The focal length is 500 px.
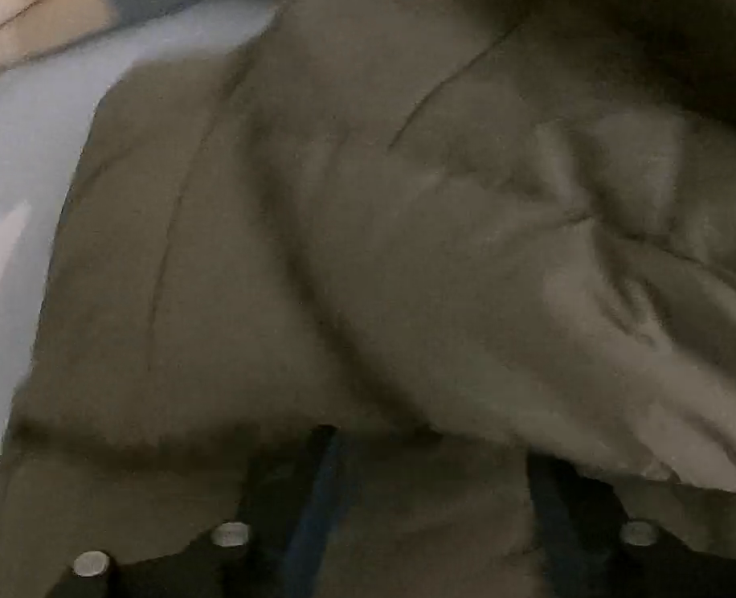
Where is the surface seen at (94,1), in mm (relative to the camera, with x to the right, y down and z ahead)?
(-284, -292, 371)

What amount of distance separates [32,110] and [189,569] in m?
0.435

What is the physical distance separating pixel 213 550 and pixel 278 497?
1.7cm

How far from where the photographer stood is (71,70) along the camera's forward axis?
1.220 feet

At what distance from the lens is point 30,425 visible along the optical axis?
0.140 metres

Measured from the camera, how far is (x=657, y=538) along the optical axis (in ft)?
0.219

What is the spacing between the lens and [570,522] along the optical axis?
0.077 m

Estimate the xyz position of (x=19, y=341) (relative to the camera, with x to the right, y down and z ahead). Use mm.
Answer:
(-185, 20, 212)

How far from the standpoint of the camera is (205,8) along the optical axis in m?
0.429

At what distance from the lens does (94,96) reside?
34.1 centimetres

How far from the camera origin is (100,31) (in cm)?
40.3

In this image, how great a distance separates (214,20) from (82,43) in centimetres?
15.1

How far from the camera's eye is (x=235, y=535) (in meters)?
0.077

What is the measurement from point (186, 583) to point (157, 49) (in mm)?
448

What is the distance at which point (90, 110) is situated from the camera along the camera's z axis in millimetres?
329

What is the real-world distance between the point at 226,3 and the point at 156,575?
1.700ft

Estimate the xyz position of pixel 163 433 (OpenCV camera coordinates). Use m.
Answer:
(-0.063, 0.040, 0.137)
